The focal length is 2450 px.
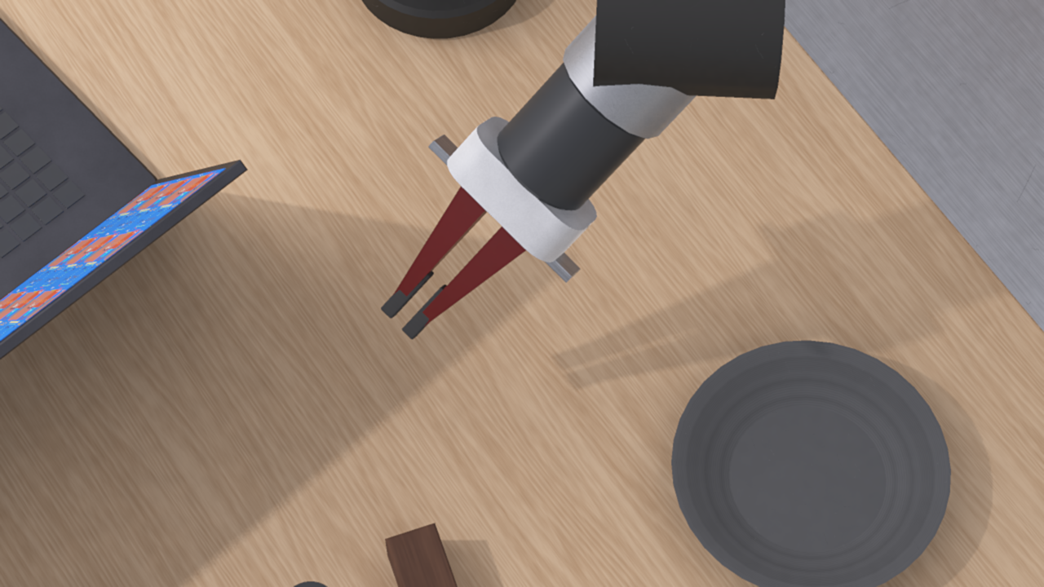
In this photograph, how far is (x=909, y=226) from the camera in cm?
171.5

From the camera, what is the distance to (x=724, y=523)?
160.5 cm

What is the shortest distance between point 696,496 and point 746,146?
279mm

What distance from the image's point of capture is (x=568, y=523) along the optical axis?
1616 millimetres

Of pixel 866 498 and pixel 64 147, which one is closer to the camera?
pixel 866 498

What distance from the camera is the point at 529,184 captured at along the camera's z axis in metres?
1.479

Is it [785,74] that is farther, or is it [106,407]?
[785,74]

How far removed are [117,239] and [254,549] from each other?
0.741ft

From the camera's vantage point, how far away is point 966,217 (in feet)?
8.693

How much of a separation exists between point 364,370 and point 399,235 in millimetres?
106

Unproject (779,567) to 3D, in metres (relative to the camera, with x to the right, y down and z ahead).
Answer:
(0.167, 0.178, 1.589)

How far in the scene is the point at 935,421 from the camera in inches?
63.86

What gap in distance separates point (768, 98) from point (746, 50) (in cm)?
4.9

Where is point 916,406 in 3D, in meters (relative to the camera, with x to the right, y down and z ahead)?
(0.263, 0.075, 1.629)

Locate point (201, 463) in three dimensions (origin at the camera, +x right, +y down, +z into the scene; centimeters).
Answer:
(-21.4, 11.4, 163.6)

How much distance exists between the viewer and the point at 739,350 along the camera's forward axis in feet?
5.487

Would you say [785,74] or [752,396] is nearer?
[752,396]

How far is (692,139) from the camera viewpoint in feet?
5.732

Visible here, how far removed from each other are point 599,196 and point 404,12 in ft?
0.642

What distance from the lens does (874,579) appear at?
157.4 cm

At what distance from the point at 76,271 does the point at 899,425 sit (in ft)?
1.804
